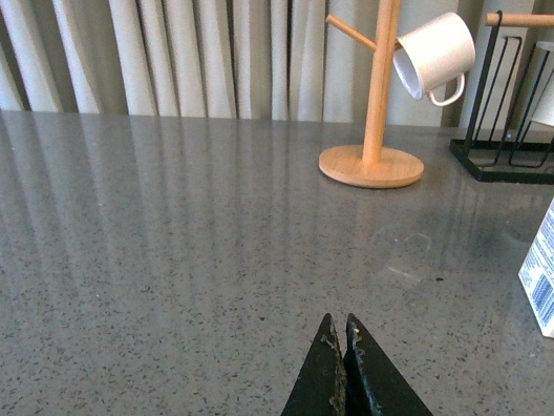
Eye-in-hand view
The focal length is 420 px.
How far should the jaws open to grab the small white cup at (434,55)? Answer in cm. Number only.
8.7
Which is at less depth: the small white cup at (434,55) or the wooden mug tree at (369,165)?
small white cup
